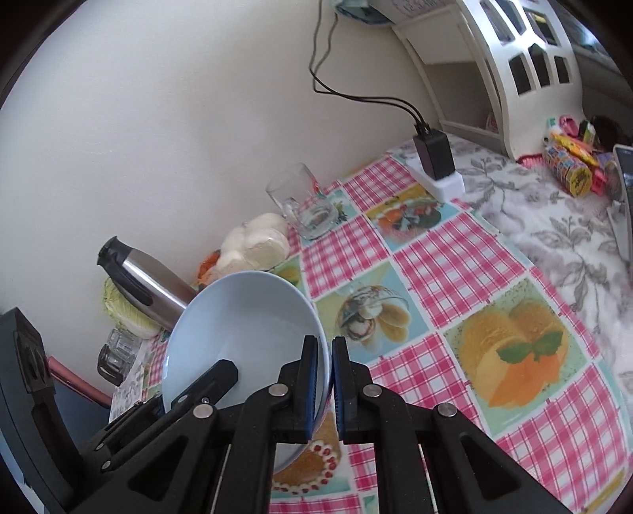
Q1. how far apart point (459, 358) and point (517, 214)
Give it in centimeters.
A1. About 20.0 cm, straight-line.

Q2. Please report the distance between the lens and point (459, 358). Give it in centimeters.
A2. Looks like 18.7 cm.

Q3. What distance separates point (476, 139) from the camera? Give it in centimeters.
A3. Roughly 36.4 cm.

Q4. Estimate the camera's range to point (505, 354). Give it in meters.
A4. 0.162 m, roughly.

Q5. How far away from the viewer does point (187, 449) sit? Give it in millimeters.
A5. Somewhere near 47 mm.

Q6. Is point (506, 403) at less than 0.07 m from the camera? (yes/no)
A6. No

